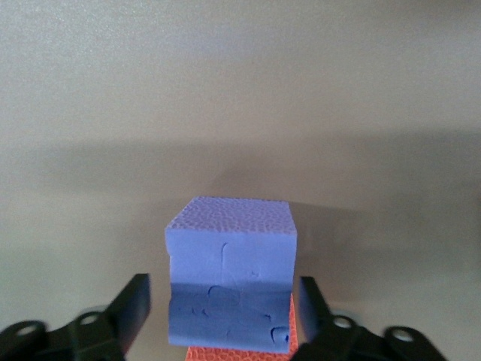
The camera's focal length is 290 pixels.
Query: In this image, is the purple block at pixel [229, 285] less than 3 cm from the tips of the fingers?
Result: no
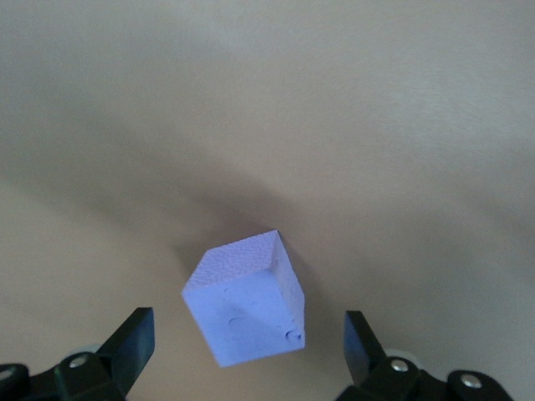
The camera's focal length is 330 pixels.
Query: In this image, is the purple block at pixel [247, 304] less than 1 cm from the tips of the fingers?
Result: no
